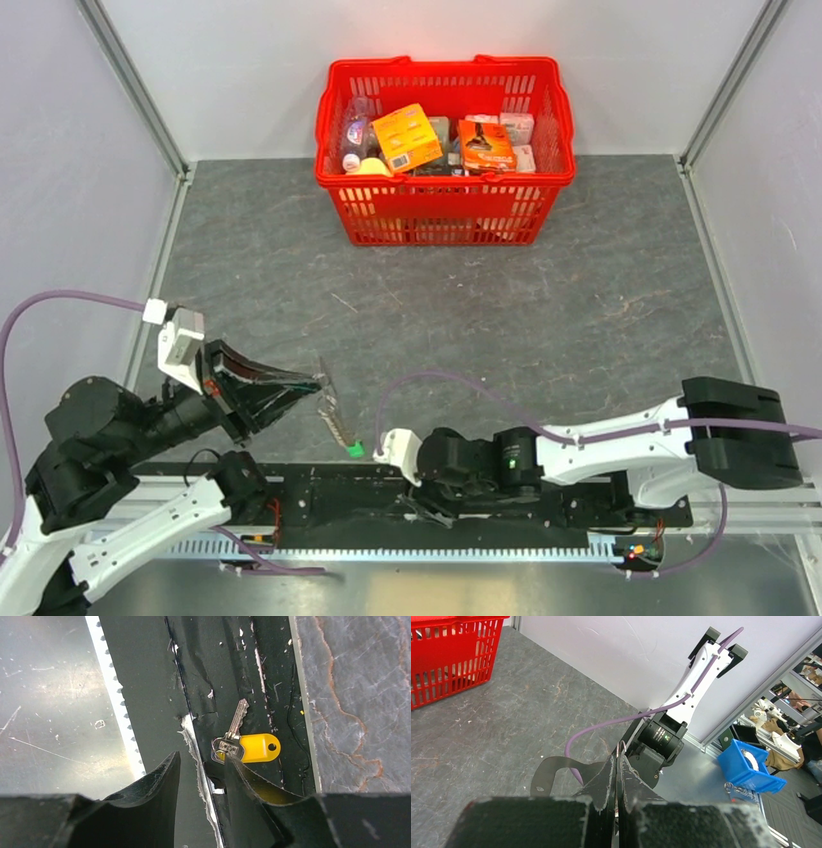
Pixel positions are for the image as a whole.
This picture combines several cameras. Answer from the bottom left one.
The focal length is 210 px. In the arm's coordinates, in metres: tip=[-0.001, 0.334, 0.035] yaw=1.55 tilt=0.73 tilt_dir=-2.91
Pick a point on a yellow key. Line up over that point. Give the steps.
Yellow key: at (251, 747)
Spot straight below the gripper: (207, 749)
Gap right in the picture ≈ 0.035 m
Gap up in the picture ≈ 0.004 m
Picture right, in the arm's axes = (cos(yaw), sin(yaw)) = (cos(1.55), sin(1.55)) = (0.021, 1.000)
Picture up, in the arm's axes = (-sin(yaw), cos(yaw)) = (-1.000, 0.021)
Move = gap right × picture right + gap up × picture up = 0.035 × (0.021, 1.000) + 0.004 × (-1.000, 0.021) = (-0.003, 0.035) m
Goal = tip + move = (-0.001, 0.334) + (-0.003, 0.035) = (-0.004, 0.369) m
Distance to move = √((-0.003)² + 0.035²) = 0.035 m
Lined up to begin with (within 0.02 m)? 0.035 ≥ 0.02, so no
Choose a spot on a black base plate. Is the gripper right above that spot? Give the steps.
Black base plate: at (208, 664)
Spot straight below the gripper: (207, 749)
Gap right in the picture ≈ 0.002 m
Gap up in the picture ≈ 0.067 m
Picture right, in the arm's axes = (cos(yaw), sin(yaw)) = (cos(1.55), sin(1.55)) = (0.021, 1.000)
Picture up, in the arm's axes = (-sin(yaw), cos(yaw)) = (-1.000, 0.021)
Move = gap right × picture right + gap up × picture up = 0.002 × (0.021, 1.000) + 0.067 × (-1.000, 0.021) = (-0.067, 0.003) m
Goal = tip + move = (-0.001, 0.334) + (-0.067, 0.003) = (-0.068, 0.337) m
Distance to move = √((-0.067)² + 0.003²) = 0.067 m
Lined up (within 0.02 m)? 0.067 ≥ 0.02, so no
